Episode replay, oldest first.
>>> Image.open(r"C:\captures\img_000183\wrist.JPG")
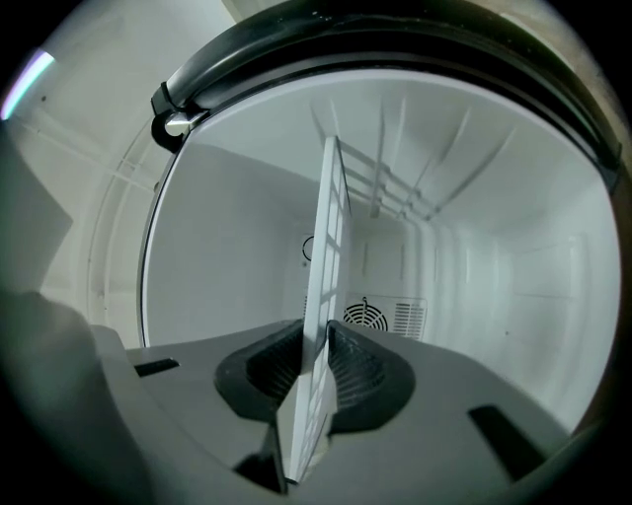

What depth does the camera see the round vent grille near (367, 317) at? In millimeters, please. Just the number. 210
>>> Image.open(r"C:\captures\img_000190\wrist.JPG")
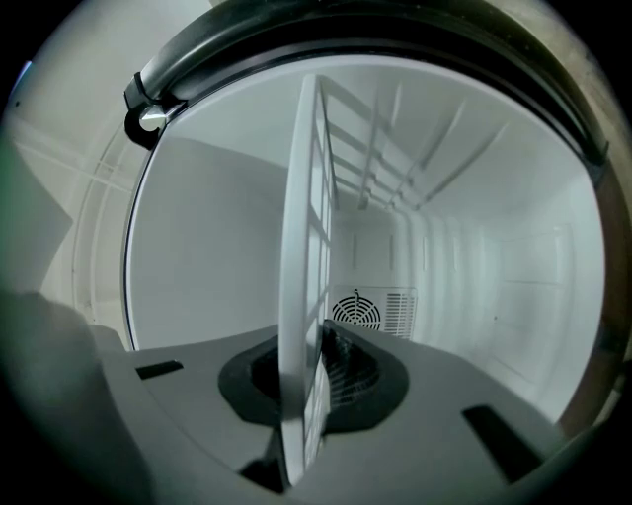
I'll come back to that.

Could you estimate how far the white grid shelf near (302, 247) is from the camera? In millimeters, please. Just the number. 52
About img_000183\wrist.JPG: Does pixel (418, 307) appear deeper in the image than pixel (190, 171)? yes
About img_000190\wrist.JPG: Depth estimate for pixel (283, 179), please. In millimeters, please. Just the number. 146
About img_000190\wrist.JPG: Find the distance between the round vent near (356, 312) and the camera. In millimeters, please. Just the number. 217
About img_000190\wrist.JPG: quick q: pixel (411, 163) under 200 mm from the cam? yes
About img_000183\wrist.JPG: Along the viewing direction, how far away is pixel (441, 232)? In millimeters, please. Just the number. 201
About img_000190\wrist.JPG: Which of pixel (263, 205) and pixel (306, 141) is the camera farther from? pixel (263, 205)
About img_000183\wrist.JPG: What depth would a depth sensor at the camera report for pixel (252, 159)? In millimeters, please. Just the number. 114
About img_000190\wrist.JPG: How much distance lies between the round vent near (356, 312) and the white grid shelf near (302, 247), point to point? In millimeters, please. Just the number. 204
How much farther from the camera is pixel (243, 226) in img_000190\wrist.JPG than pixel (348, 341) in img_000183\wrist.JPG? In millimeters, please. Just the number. 92
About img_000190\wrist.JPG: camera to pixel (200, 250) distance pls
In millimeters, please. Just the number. 126
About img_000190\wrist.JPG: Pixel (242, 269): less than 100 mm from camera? no
